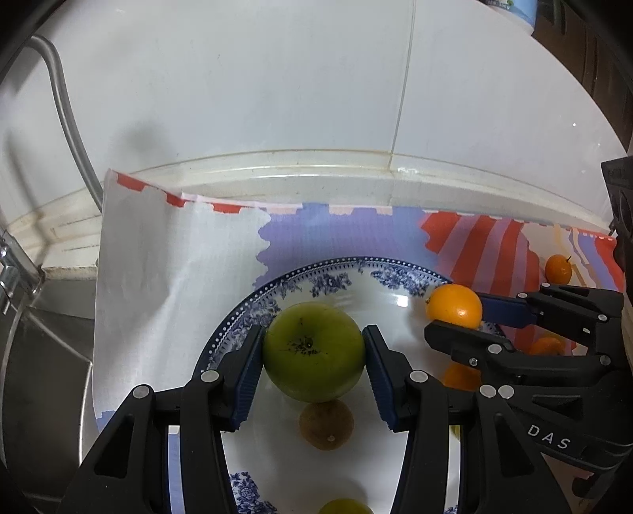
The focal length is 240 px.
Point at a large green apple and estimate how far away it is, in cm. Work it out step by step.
Position in the image: (313, 345)
Edges: (262, 352), (364, 352)
Span in pixels = 364 − 262 = 102 px
Real span ≈ 4.4 cm
Depth = focal length × real span ÷ span in pixels = 240 × 4.4 ÷ 102 = 10.4 cm
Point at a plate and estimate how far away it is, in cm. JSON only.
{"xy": [297, 477], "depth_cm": 9.4}
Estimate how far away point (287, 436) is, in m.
0.11
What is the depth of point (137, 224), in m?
0.14
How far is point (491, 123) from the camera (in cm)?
16.2
